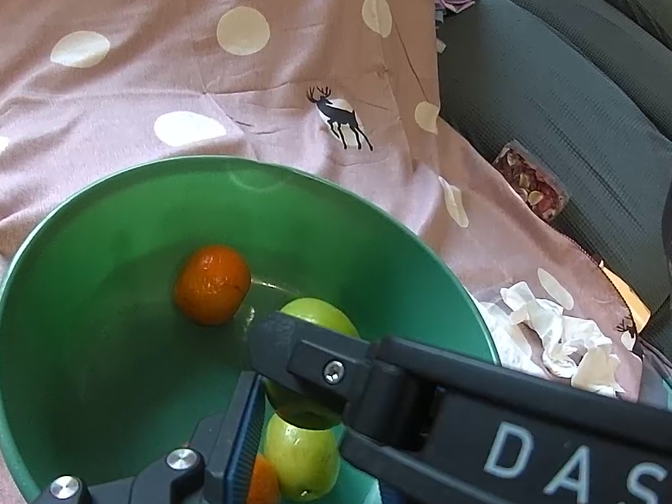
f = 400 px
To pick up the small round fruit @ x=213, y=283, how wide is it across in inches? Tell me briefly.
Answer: About 1.4 inches, judging by the image.
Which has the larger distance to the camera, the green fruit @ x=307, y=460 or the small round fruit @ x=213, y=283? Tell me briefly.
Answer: The small round fruit, by depth.
